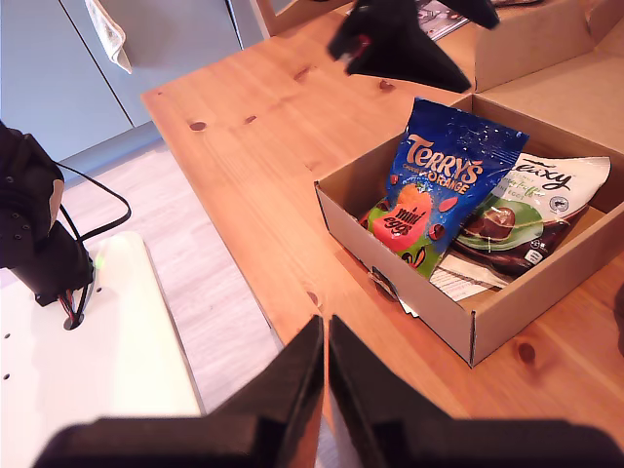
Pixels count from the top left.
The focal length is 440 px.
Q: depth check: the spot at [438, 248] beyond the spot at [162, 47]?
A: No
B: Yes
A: A
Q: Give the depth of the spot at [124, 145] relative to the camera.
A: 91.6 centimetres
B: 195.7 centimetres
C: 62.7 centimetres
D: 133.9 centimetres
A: B
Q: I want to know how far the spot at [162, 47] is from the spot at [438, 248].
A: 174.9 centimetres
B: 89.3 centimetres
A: A
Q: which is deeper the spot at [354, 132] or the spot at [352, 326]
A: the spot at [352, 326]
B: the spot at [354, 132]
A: B
